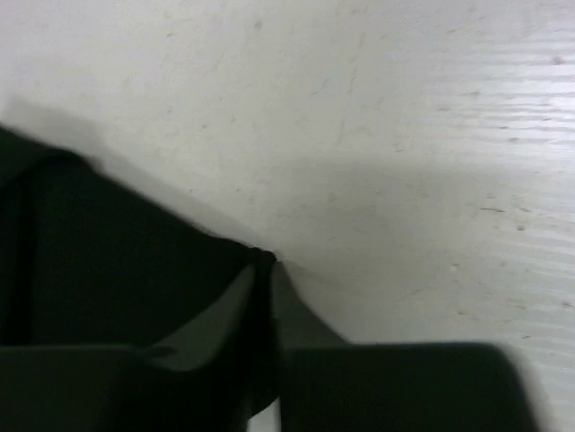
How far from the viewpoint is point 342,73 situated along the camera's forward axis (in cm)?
13.7

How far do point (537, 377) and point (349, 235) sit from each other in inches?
2.78

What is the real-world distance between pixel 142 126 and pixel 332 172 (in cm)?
9.0

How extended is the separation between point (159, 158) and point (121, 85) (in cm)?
3.9

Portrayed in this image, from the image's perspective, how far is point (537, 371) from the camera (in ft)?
0.396

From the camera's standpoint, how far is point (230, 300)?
0.354ft

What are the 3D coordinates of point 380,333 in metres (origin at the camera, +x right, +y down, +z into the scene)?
(0.032, 0.040, 0.140)

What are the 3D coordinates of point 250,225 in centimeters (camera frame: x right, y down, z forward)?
(-1.5, 0.4, 15.9)

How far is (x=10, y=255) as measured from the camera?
180 mm

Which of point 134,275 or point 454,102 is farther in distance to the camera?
point 134,275

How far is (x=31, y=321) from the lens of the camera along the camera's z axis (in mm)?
181

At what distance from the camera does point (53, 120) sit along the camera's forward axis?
20.3 cm

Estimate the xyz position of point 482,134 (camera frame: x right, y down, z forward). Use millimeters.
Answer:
(58, -24, 121)

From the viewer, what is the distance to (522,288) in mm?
121

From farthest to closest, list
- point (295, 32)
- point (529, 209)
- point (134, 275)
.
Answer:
point (134, 275), point (295, 32), point (529, 209)

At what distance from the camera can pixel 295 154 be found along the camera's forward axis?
0.148 metres

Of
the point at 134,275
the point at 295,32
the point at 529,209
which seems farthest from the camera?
the point at 134,275

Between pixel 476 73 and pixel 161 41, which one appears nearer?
pixel 476 73

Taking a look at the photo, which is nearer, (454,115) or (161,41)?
(454,115)

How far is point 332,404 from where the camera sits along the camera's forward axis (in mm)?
31

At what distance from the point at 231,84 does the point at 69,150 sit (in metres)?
0.086

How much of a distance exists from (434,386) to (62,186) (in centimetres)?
19.2

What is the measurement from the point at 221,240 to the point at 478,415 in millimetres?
136
